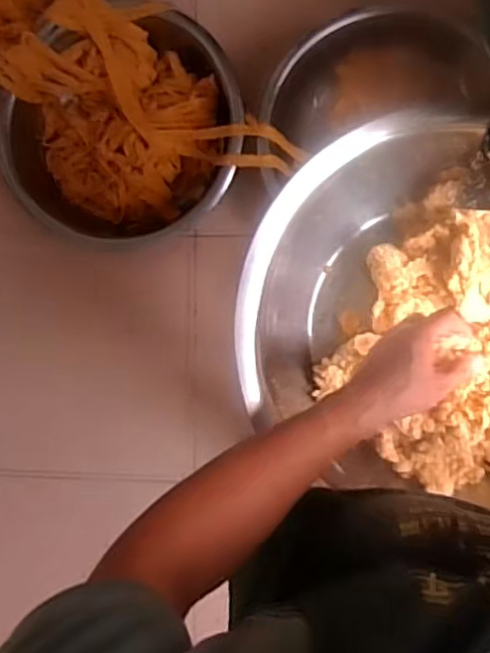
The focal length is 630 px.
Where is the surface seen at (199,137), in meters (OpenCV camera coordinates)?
(-0.102, -0.428, 1.393)

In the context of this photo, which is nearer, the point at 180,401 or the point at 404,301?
the point at 404,301

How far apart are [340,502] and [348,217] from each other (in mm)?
352

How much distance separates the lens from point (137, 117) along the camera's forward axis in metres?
1.398

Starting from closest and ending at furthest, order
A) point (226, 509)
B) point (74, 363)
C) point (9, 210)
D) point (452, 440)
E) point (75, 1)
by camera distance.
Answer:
point (226, 509)
point (452, 440)
point (75, 1)
point (9, 210)
point (74, 363)

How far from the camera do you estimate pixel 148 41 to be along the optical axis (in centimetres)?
138.1

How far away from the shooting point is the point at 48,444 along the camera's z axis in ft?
6.036

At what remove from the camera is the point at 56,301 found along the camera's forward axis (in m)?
1.684

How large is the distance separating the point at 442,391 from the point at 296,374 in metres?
0.214

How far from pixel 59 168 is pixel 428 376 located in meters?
1.127

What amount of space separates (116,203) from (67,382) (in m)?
0.610

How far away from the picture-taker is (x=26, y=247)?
159.9 cm

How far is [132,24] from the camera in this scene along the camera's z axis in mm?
1354

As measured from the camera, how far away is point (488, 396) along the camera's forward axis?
71.0 centimetres

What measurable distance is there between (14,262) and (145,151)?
475mm

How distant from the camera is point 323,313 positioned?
782 mm

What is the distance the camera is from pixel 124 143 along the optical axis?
1406 mm

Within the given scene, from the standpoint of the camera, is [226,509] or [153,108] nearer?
[226,509]

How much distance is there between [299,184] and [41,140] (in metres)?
0.991

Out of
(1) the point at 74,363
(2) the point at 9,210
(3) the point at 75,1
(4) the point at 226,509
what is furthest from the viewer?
(1) the point at 74,363

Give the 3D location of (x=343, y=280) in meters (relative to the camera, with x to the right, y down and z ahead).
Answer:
(0.122, -0.058, 0.778)

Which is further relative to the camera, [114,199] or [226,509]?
[114,199]

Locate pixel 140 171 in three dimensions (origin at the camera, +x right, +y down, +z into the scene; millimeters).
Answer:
(-240, -356, 1415)
